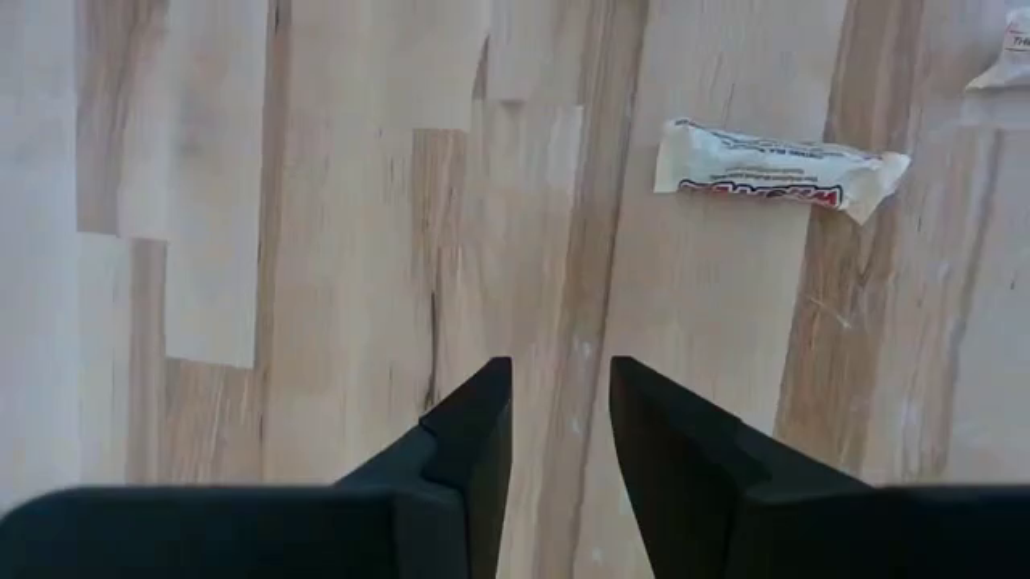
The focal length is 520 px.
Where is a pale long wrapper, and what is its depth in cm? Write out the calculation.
Location: (839, 177)
Edge pixels: (658, 154), (895, 189)
Span in pixels = √((895 − 658)² + (189 − 154)²) = 240 px
Physical span ≈ 9.0 cm
Distance from the camera = focal length × physical span ÷ span in pixels = 520 × 9.0 ÷ 240 = 19.5 cm
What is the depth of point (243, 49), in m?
0.233
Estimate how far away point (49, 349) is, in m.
0.255
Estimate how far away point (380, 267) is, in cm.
23.1
